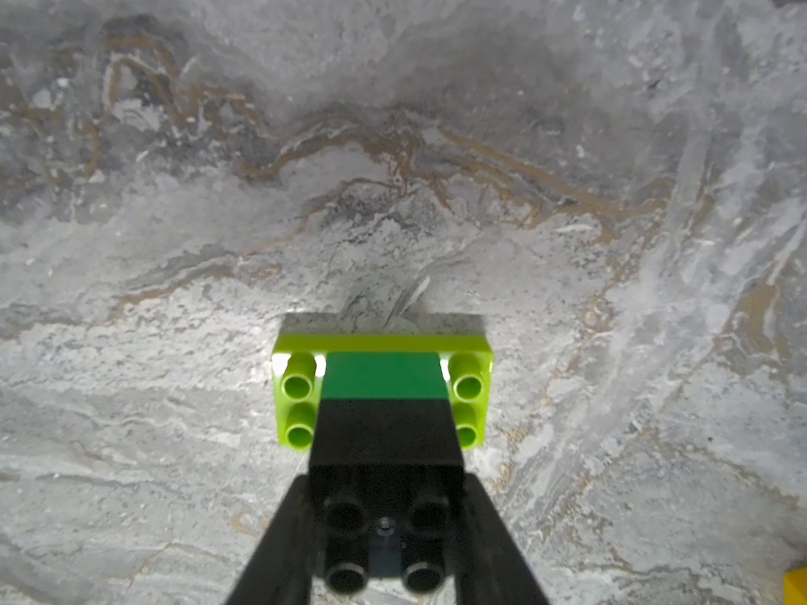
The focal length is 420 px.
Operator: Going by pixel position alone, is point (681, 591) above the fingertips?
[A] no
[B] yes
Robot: [A]
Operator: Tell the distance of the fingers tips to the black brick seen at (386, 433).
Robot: 0.6 in.
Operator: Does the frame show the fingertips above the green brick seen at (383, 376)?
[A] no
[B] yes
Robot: [A]
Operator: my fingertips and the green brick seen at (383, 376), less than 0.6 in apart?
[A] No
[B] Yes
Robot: [A]
